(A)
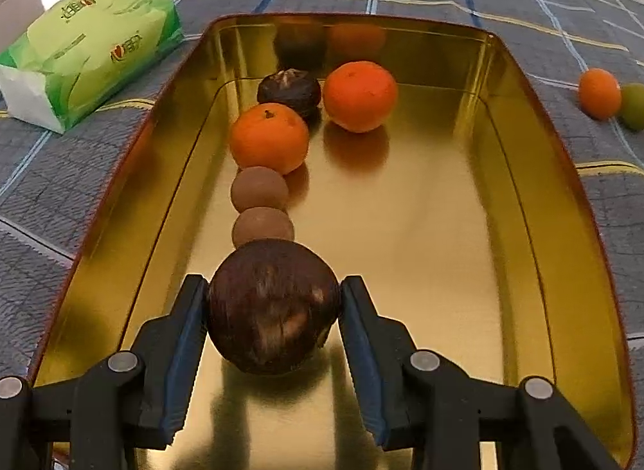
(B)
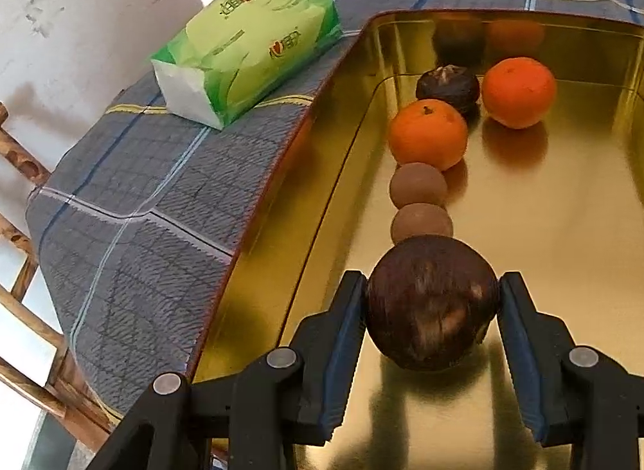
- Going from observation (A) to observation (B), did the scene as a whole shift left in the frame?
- No.
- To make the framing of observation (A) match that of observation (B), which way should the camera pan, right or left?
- Left.
